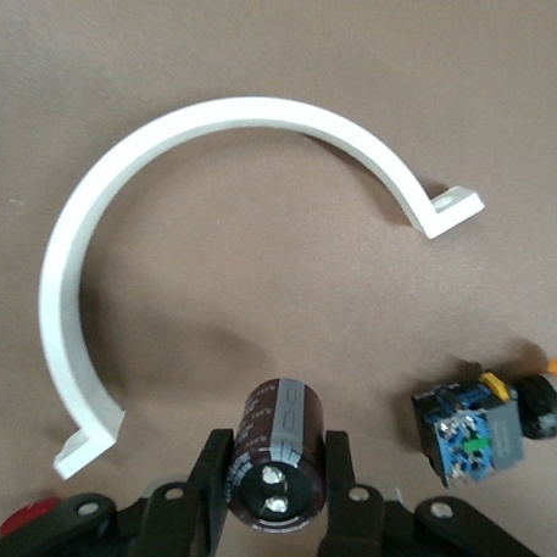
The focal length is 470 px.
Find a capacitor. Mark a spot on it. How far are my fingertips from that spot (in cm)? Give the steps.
Where the fingertips would meet: at (277, 476), depth ≈ 16.4 cm
Capacitor: at (274, 482), depth ≈ 13.1 cm
Forward = object depth - fingertip depth = 13.1 - 16.4 = -3.3 cm
Right of the fingertips ≈ 0.1 cm
Down from the fingertips ≈ -1.1 cm
Total distance = sqrt(forward^2 + right^2 + down^2) = sqrt((-3.3)^2 + 0.1^2 + (-1.1)^2) = 3.5 cm
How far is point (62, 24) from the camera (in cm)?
17.1
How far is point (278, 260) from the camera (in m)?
0.203
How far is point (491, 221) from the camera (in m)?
0.215
